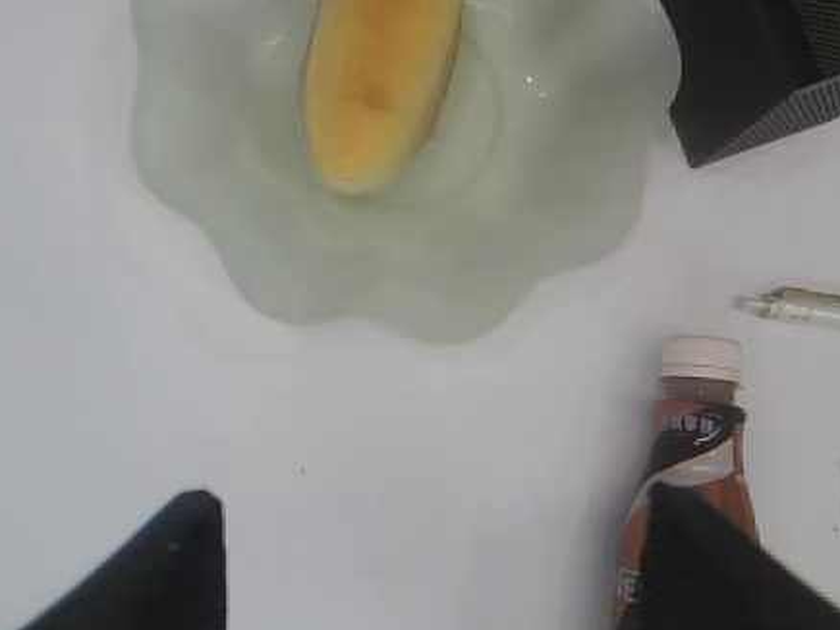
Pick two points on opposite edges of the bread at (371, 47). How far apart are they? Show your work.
Real span ≈ 5.6 cm
Edge pixels: (313, 31), (450, 69)
Span in pixels = √((450 - 313)² + (69 - 31)²) = 142 px
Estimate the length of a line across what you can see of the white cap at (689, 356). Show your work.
Real span ≈ 3.0 cm
Edge pixels: (662, 354), (739, 360)
Span in pixels = √((739 - 662)² + (360 - 354)²) = 77 px
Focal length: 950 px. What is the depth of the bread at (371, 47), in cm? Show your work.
Distance from the camera = focal length × real span / span in pixels = 950 × 5.6 / 142 = 37.5 cm
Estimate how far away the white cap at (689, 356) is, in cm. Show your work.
Distance from the camera = focal length × real span / span in pixels = 950 × 3.0 / 77 = 37.0 cm
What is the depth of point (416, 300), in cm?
38.0
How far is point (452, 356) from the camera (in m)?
0.418
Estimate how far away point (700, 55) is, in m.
0.381
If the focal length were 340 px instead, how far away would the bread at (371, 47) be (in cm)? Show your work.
Distance from the camera = focal length × real span / span in pixels = 340 × 5.6 / 142 = 13.4 cm
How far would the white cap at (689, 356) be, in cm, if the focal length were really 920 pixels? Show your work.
Distance from the camera = focal length × real span / span in pixels = 920 × 3.0 / 77 = 35.8 cm
